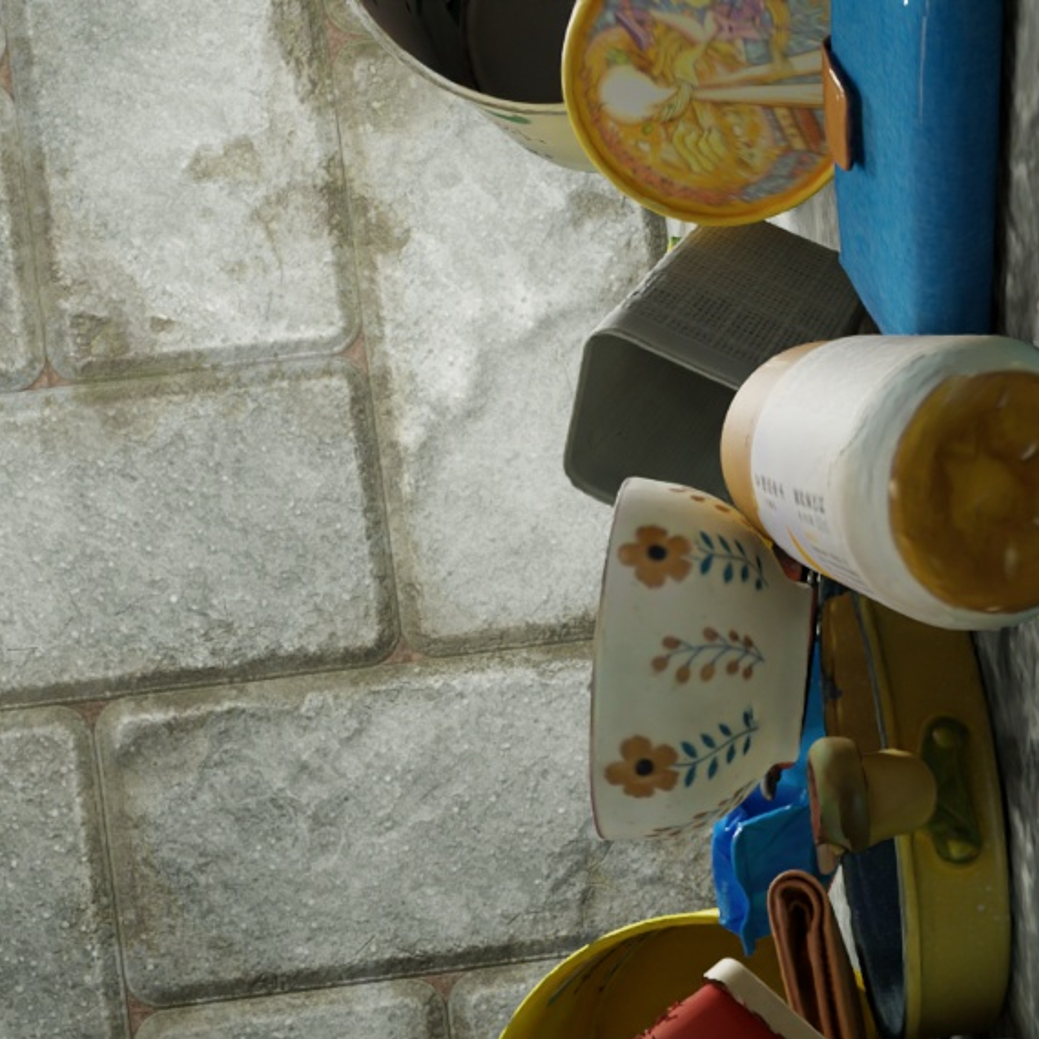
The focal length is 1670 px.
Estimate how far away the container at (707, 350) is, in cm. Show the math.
Edges: (811, 240), (587, 495)
Real span ≈ 14.1 cm
Span in pixels = √((811 - 587)² + (495 - 240)²) = 339 px
Distance = focal length · real span / span in pixels = 1670 · 14.1 / 339 = 69.5 cm
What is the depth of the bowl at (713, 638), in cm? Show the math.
Edges: (666, 481), (641, 840)
Real span ≈ 11.2 cm
Span in pixels = √((666 - 641)² + (840 - 481)²) = 360 px
Distance = focal length · real span / span in pixels = 1670 · 11.2 / 360 = 52.0 cm
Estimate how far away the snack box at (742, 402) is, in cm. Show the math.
Edges: (700, 226), (771, 548)
Real span ≈ 17.0 cm
Span in pixels = √((771 - 700)² + (548 - 226)²) = 330 px
Distance = focal length · real span / span in pixels = 1670 · 17.0 / 330 = 86.0 cm
